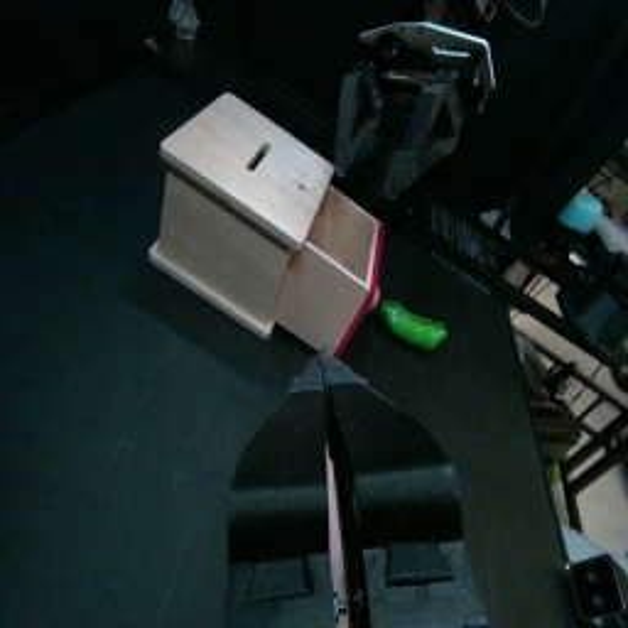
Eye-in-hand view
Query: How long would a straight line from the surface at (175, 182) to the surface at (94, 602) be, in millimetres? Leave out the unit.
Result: 260
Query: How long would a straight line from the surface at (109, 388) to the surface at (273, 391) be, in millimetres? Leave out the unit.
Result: 145
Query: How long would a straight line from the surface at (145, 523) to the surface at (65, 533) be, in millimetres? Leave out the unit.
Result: 49
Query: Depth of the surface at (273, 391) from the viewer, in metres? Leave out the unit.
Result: 0.382
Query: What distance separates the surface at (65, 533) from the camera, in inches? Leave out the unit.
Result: 9.9
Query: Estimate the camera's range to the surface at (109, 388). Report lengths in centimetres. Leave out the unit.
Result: 31.5
